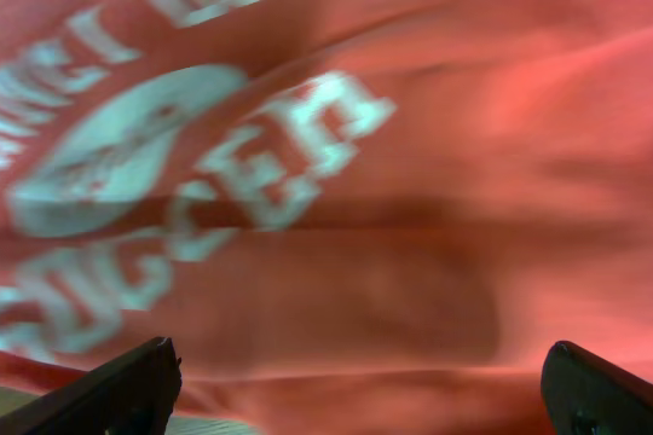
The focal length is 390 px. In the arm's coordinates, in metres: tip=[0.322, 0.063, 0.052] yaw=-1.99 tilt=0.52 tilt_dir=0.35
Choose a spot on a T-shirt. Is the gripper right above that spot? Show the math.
T-shirt: at (370, 192)
Where the gripper would land: (420, 296)
Error right in the picture ≈ -0.021 m
Error up in the picture ≈ 0.040 m
Picture right, in the arm's axes = (cos(yaw), sin(yaw)) = (cos(-1.99), sin(-1.99)) = (-0.407, -0.913)
Picture up, in the arm's axes = (-sin(yaw), cos(yaw)) = (0.913, -0.407)
Move = error right * picture right + error up * picture up = -0.021 * (-0.407, -0.913) + 0.040 * (0.913, -0.407) = (0.045, 0.003) m
Goal = tip + move = (0.322, 0.063) + (0.045, 0.003) = (0.367, 0.066) m
Distance to move = sqrt(0.045^2 + 0.003^2) = 0.045 m
Lined up (within 0.02 m)? 0.045 >= 0.02, so no
